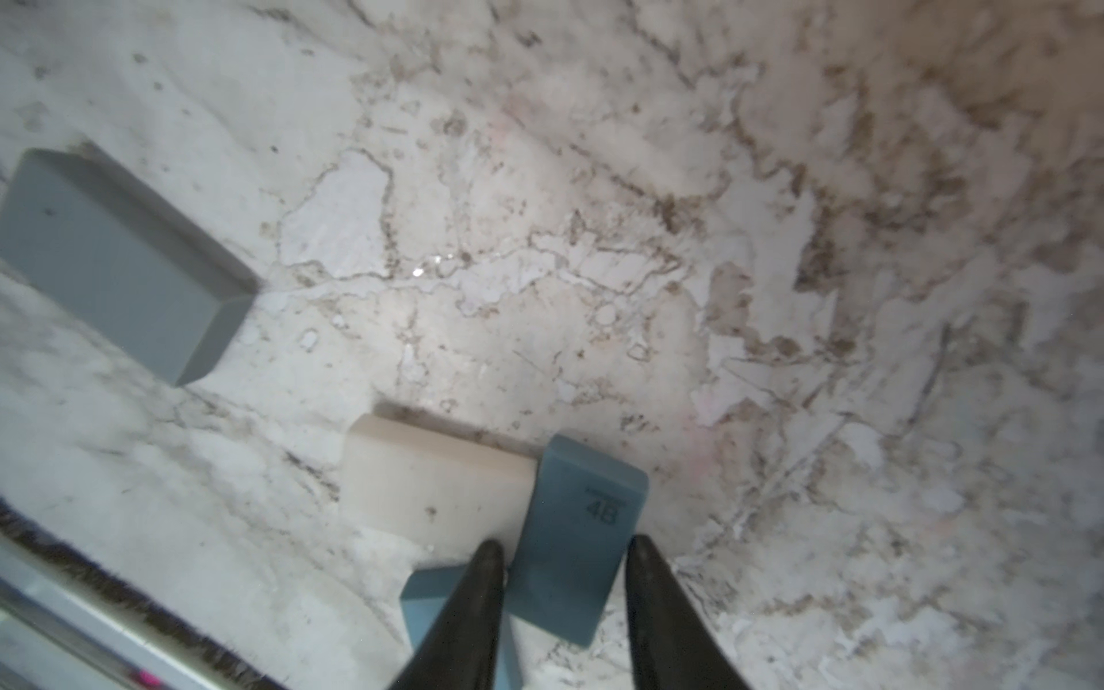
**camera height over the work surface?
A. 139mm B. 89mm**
B

